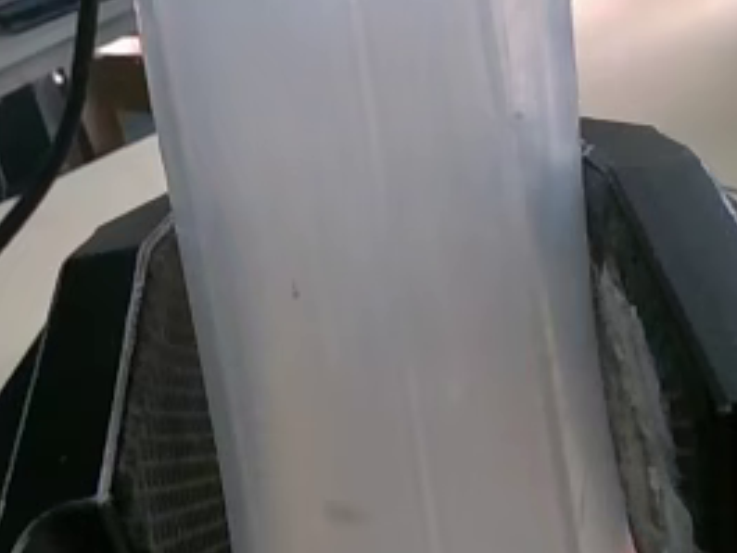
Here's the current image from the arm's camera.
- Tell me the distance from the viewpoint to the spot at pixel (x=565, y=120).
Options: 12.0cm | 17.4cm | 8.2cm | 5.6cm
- 8.2cm
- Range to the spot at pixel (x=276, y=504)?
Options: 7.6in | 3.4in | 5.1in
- 3.4in
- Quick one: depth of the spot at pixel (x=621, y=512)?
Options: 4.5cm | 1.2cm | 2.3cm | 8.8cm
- 8.8cm
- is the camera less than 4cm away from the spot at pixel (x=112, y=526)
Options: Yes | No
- No
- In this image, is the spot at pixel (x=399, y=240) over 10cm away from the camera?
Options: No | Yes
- No
